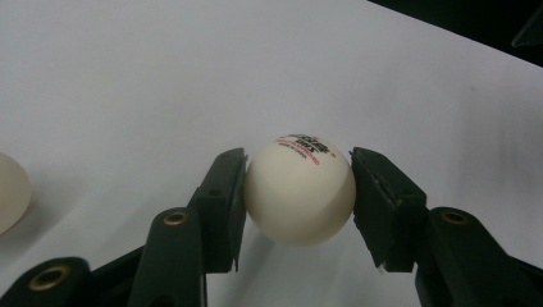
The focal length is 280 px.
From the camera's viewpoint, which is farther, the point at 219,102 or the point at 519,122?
the point at 519,122

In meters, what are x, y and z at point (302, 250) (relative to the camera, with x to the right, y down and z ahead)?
(0.015, 0.046, 0.134)

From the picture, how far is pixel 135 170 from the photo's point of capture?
0.15 metres

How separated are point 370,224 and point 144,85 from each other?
16.8 cm

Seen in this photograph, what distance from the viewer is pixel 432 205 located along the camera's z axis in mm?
158

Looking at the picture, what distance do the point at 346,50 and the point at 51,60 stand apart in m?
0.22

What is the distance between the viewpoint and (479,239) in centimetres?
5.8

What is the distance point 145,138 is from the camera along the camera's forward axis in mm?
160

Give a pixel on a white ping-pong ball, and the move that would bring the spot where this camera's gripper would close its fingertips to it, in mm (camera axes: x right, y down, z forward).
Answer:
(300, 195), offset (-2, 3, -42)

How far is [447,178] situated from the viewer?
172 mm

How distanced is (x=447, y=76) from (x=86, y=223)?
27.9cm

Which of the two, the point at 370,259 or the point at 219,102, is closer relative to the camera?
the point at 370,259

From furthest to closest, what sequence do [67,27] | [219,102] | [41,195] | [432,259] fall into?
[67,27], [219,102], [41,195], [432,259]

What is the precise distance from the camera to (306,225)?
7.5cm

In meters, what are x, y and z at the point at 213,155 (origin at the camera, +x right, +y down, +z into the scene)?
(-0.033, 0.001, 0.159)

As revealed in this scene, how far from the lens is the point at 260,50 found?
22.4cm

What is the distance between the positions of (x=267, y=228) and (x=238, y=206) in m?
0.01

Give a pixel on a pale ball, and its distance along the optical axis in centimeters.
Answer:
(10, 192), 10.8 centimeters

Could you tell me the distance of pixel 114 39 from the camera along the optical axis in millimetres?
208
